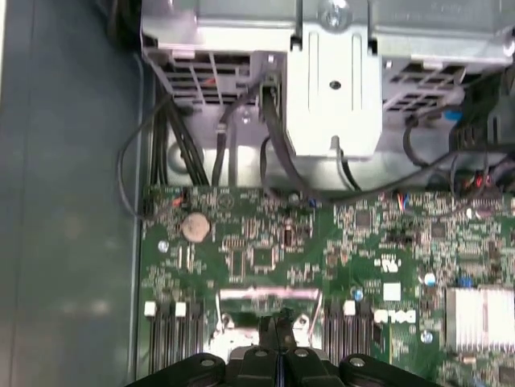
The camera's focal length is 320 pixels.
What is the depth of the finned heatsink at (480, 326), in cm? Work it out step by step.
Physical size ~ 4.4 cm
Opposite edges: (480, 289), (480, 349)
Apparent size = 349 - 289 = 60 px
Distance from the camera = focal length * physical size / apparent size = 320 * 4.4 / 60 = 23.5 cm
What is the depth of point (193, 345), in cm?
22.8
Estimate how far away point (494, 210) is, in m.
0.243
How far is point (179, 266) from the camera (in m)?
0.233
